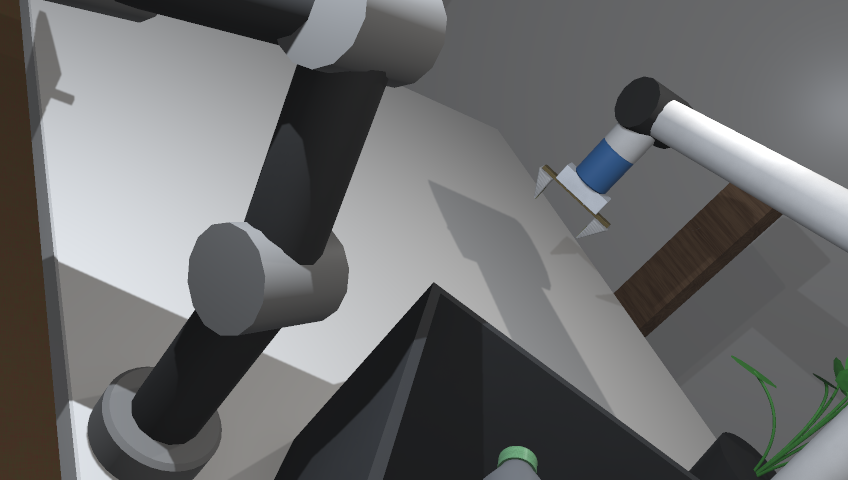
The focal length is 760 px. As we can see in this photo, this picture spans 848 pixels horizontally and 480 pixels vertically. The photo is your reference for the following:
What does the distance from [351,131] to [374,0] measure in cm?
8.4

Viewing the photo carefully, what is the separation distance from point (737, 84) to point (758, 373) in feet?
6.15

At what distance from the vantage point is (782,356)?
2.66 metres

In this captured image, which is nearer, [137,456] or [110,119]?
[137,456]

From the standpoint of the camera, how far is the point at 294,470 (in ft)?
1.99

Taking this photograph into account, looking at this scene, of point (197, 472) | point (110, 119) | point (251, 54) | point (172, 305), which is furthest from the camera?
point (251, 54)

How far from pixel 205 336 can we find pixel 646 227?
2.54 meters

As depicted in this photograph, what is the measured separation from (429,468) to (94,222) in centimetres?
40.4

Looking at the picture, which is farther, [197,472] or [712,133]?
[712,133]

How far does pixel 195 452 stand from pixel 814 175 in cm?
70.5

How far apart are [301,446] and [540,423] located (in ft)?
0.67

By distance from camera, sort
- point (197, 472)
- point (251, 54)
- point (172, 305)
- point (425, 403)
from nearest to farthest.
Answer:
point (197, 472)
point (425, 403)
point (172, 305)
point (251, 54)

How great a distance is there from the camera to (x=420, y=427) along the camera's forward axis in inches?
26.28

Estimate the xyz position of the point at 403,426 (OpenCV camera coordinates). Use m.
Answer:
(-0.018, 0.164, 0.670)

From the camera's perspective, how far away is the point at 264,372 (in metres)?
0.75

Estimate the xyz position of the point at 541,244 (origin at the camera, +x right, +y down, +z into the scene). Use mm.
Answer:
(226, 9, 1468)

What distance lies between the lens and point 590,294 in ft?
4.71

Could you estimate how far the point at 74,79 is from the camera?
2.988 ft

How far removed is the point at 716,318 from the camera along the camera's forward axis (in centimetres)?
276.3

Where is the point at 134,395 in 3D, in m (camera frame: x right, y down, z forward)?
(-0.224, 0.120, 0.591)

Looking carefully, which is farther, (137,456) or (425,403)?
(425,403)

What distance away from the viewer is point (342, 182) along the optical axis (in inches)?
19.41

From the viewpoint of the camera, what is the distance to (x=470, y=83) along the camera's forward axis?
317.7 centimetres
